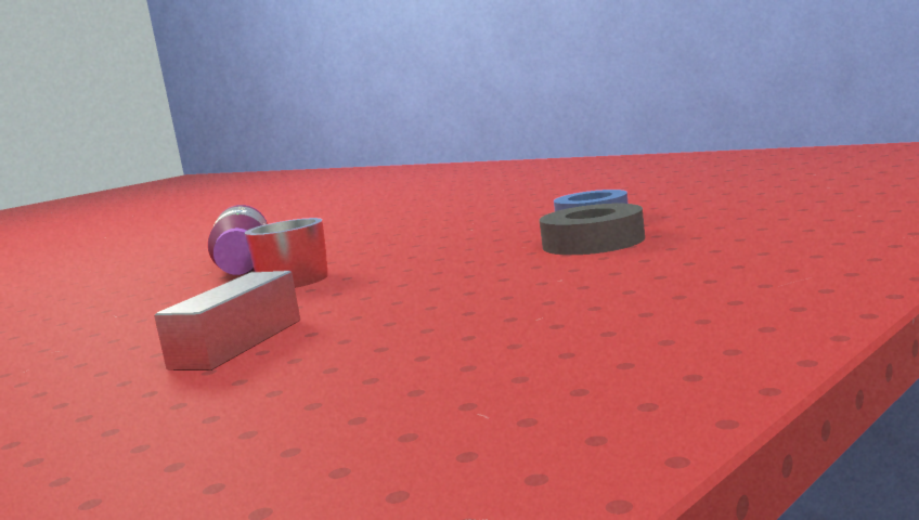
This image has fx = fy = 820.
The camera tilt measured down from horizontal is 12°.
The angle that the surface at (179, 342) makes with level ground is 90°.
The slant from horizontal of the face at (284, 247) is 87°.
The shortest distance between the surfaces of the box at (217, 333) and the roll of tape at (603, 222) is 16 centimeters.
